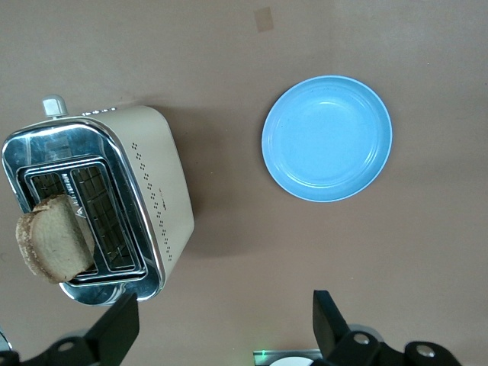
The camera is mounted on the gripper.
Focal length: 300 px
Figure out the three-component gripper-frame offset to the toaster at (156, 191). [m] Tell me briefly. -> 0.108m to the left, 0.035m up and 0.229m forward in the hand's frame.
